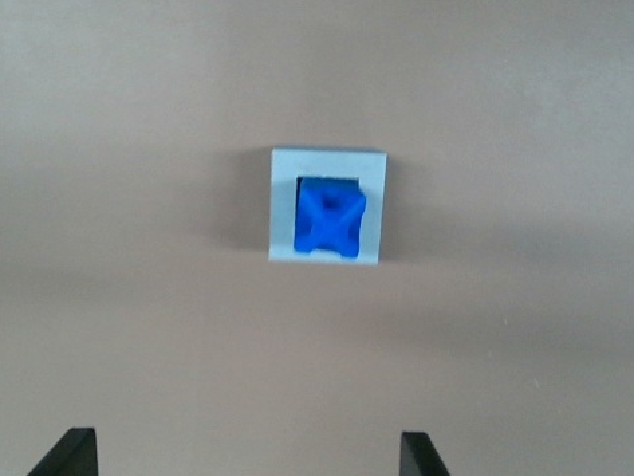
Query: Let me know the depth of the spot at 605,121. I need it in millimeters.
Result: 484
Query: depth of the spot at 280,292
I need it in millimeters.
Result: 516
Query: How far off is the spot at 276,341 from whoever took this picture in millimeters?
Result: 528
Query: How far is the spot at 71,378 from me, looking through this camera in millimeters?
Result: 534
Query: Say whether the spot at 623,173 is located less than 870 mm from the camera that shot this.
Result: yep
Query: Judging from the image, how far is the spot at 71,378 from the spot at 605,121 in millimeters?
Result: 586
